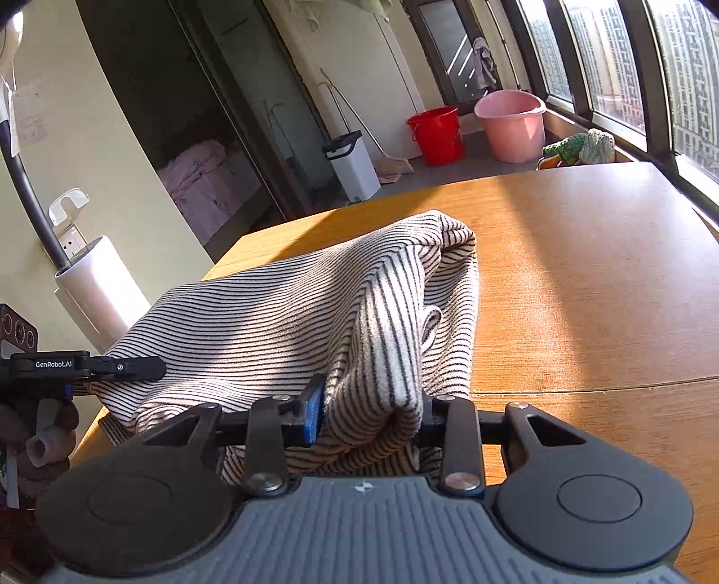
Operator: Is pixel (433, 126) less than 120 centimetres from the camera?
Robot: no
Operator: ok so pixel (241, 257) and the white bin, which one is further away from the camera in this shot
Don't guess: give "N/A" if it isn't shown.
Robot: the white bin
Operator: Tell me if pixel (375, 70) is beyond 100 centimetres from the camera.
Robot: yes
Operator: I'd like the distance from the camera to the pink bucket. Use centimeters. A rough figure will do. Say it as you would aloud. Don't guess: give "N/A" if it isn't shown.
Robot: one hundred forty-three centimetres
Operator: Find the white cylinder and give the pixel. Don't guess: give "N/A" if it isn't shown.
Robot: (97, 288)
Operator: red bucket visible?
Robot: yes
